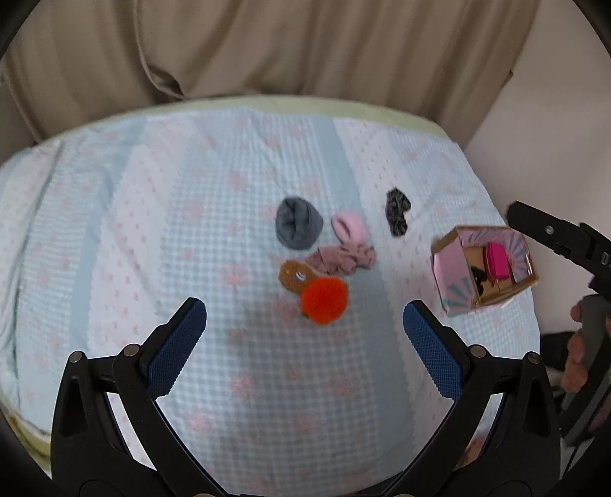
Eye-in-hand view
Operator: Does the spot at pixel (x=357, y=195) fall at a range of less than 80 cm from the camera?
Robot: Yes
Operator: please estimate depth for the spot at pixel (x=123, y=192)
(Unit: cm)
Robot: 47.8 cm
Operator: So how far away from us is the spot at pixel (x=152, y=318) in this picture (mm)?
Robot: 363 mm
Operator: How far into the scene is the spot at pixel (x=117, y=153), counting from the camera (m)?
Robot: 0.529 m
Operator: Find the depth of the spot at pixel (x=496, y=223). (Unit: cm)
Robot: 65.7 cm
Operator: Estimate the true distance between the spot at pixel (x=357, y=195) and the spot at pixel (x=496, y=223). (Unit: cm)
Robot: 58.2 cm
